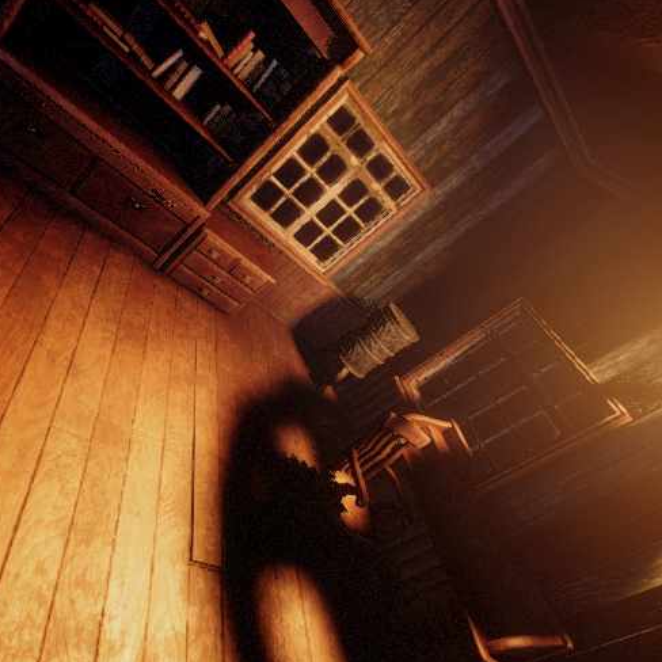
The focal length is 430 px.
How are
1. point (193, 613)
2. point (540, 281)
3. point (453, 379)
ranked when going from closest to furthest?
point (193, 613) → point (540, 281) → point (453, 379)

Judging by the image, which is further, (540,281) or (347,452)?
(540,281)

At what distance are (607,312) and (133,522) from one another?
4289 millimetres

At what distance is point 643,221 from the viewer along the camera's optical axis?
4459 mm

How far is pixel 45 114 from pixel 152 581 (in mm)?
3327

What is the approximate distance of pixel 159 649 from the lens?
2134 millimetres

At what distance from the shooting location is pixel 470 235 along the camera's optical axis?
18.1 feet

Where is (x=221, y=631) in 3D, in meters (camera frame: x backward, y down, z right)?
(-2.47, 1.70, -0.63)

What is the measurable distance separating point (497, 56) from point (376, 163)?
14.5ft

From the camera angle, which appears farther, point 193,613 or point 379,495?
point 379,495

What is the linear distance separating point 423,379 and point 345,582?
236cm

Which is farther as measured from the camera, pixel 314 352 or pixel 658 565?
pixel 314 352

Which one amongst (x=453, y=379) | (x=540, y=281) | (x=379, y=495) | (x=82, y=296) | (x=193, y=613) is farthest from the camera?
(x=453, y=379)

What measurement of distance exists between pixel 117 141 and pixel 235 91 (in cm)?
120

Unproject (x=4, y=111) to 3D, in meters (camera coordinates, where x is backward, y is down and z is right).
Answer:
(-3.00, -1.64, -2.44)

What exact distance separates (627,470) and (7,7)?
18.2ft

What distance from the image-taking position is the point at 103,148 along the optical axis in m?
3.34

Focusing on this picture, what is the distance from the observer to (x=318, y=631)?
3056 millimetres

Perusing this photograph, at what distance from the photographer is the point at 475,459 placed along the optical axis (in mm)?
12021

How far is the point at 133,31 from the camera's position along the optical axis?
3.37 metres

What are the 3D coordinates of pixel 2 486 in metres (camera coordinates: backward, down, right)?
(-1.96, 0.74, -1.57)

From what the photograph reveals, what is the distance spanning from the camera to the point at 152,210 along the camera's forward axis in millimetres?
3762

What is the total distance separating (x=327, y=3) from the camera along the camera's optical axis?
3.06 metres
